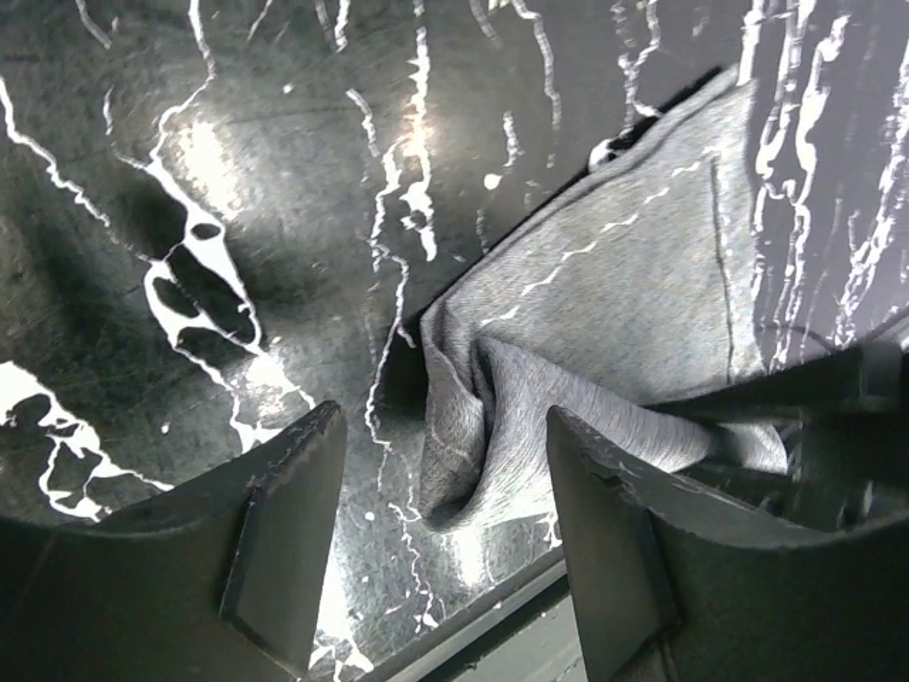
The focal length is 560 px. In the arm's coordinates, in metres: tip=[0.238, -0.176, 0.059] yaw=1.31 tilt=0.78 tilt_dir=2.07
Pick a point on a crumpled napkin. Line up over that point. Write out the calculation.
Crumpled napkin: pixel (612, 299)
Spot straight below the gripper: (362, 358)
Offset right in the image ≈ 0.127 m
Offset up in the image ≈ 0.002 m
Image right, in the arm's axes = (cos(yaw), sin(yaw)) = (cos(1.31), sin(1.31)) = (0.258, 0.966)
Image up, in the arm's axes = (-sin(yaw), cos(yaw)) = (-0.966, 0.258)
Move = offset right · image right + offset up · image up = 0.127 · (0.258, 0.966) + 0.002 · (-0.966, 0.258) = (0.031, 0.123) m
New position = tip + move = (0.238, -0.176) + (0.031, 0.123) = (0.269, -0.053) m
Length of the move = √(0.031² + 0.123²) = 0.127 m
Already lined up (within 0.02 m)? 0.127 ≥ 0.02, so no
